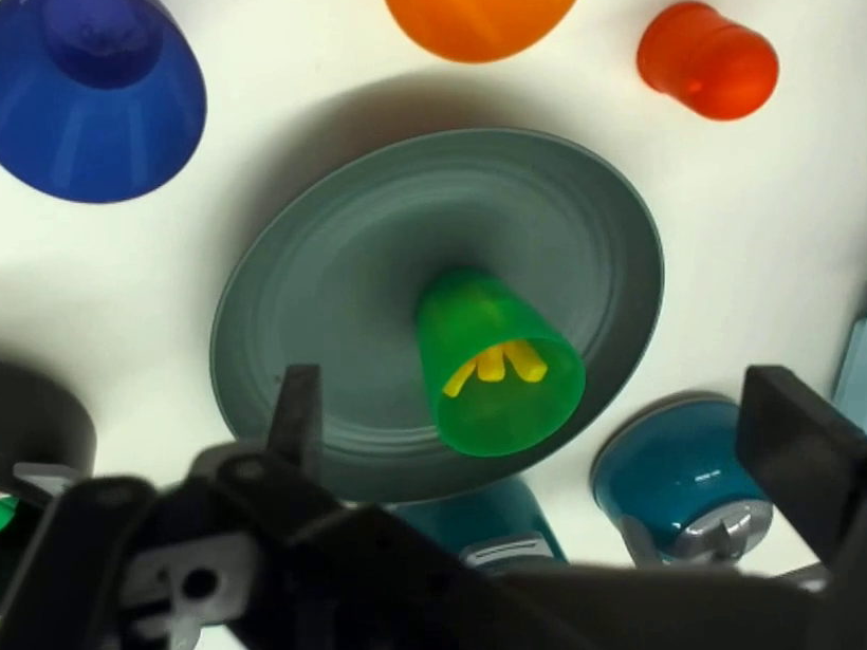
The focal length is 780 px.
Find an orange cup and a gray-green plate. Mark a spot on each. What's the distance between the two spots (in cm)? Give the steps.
Orange cup: pixel (705, 59), depth ≈ 34.0 cm
Gray-green plate: pixel (503, 202), depth ≈ 41.1 cm
Difference in the image plane ≈ 9.4 cm
Depth difference = 41.1 − 34.0 = 7.1 cm
Total distance = √(difference in the image plane² + depth difference²) = √(9.4² + 7.1²) = 11.8 cm
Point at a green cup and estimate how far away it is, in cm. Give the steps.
Position in the image: (508, 413)
Opposite edges: (417, 309), (551, 434)
Size in pixels = √((551 − 417)² + (434 − 309)²) = 183 px
Actual size ≈ 9.7 cm
Distance from the camera = focal length × actual size / size in pixels = 780 × 9.7 / 183 = 41.3 cm
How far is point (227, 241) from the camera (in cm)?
39.4
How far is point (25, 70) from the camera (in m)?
0.27
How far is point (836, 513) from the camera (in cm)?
12.8
